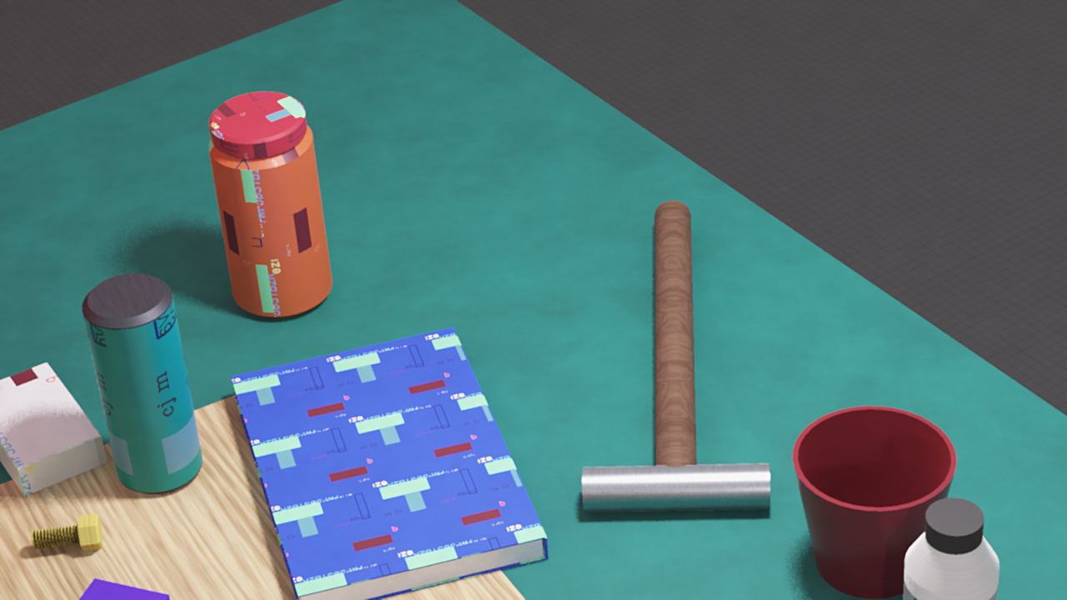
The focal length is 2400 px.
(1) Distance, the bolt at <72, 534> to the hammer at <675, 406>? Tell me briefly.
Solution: Approximately 37 cm.
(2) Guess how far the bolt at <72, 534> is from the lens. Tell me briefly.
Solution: Maybe 142 cm.
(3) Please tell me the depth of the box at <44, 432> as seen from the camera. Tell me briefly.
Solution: Depth: 148 cm.
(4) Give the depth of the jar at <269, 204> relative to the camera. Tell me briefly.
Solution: 154 cm or so.
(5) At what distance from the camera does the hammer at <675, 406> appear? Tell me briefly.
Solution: 146 cm.
